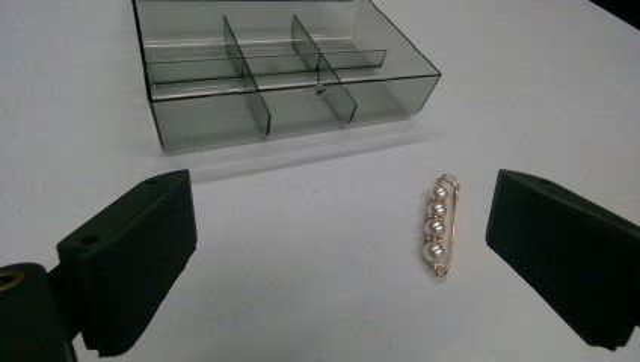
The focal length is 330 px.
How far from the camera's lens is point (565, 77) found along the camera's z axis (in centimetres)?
35.4

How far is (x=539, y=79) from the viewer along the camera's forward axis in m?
0.34

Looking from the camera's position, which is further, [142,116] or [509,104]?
[509,104]

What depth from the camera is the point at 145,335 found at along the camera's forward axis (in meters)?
0.14

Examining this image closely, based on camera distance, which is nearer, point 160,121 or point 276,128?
point 160,121

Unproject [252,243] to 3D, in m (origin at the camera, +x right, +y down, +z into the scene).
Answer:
(-0.035, 0.032, 0.169)

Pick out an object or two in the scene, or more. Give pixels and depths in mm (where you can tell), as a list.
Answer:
- compartment box (278, 83)
- pearl pin (440, 225): 187 mm

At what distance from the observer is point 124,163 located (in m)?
0.18

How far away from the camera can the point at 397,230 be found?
0.19m

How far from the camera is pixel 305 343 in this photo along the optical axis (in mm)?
144

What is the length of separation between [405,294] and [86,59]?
0.870 ft

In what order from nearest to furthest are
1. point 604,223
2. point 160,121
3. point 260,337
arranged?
point 604,223 < point 260,337 < point 160,121

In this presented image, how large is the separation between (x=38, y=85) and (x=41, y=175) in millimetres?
79

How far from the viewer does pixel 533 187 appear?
83 mm

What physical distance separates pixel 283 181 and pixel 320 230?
0.04 metres

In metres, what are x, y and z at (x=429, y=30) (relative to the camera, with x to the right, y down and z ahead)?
(0.121, -0.167, 0.362)

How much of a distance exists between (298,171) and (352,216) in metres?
0.04

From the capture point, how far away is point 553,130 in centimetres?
28.5
